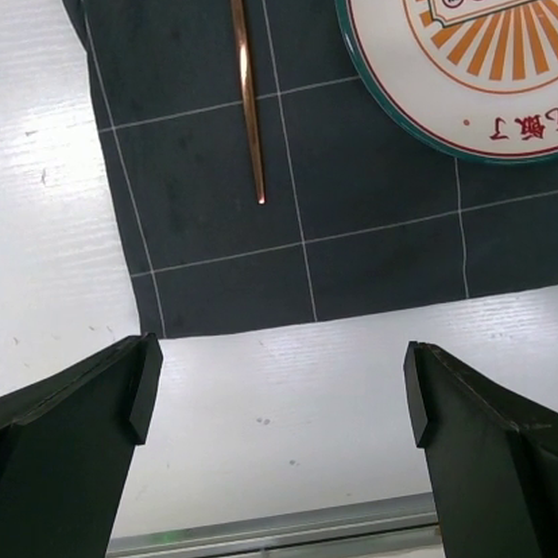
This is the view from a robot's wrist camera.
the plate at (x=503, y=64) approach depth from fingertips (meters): 0.205
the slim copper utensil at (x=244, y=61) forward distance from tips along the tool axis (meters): 0.203
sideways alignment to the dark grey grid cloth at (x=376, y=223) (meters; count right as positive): 0.051
